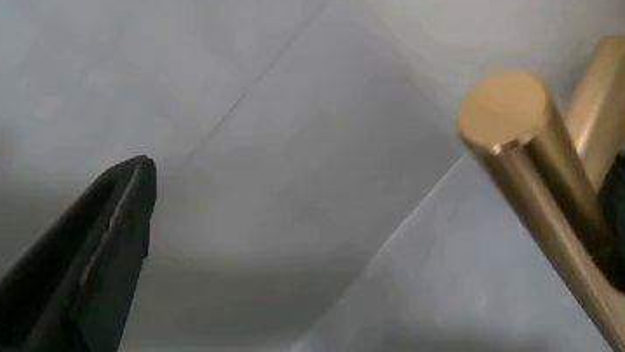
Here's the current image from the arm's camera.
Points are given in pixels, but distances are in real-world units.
range the point at (406, 302) to the point at (349, 321): 10 cm
the point at (406, 302) camera depth: 84 cm
dist the point at (406, 293) to the point at (403, 264): 4 cm
the point at (406, 293) depth (from camera): 85 cm
the point at (451, 187) depth value: 82 cm
Euclidean distance the point at (451, 187) to the point at (409, 307): 19 cm
